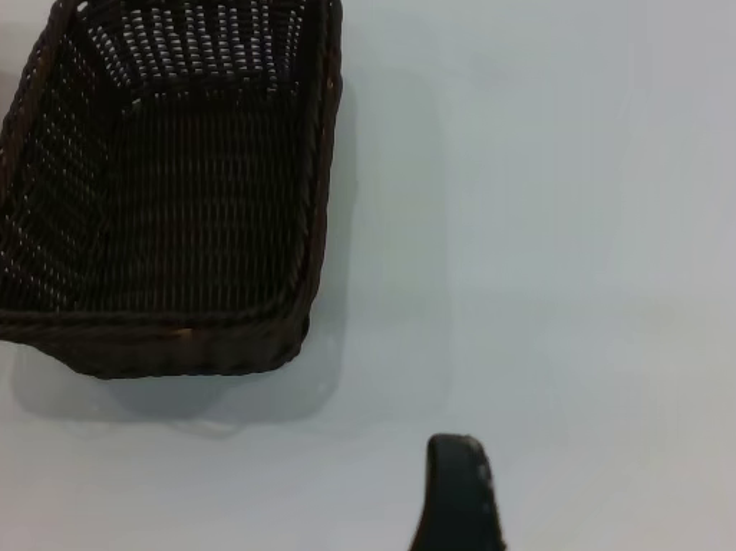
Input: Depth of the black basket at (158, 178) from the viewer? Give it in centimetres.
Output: About 60.1 centimetres
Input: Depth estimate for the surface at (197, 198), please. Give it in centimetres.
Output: About 59.2 centimetres
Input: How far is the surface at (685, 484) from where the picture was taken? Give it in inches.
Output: About 19.3 inches
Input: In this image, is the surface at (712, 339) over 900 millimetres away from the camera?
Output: No
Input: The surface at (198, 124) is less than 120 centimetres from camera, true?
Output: Yes
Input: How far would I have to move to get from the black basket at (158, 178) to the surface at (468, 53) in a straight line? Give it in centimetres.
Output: About 25.6 centimetres
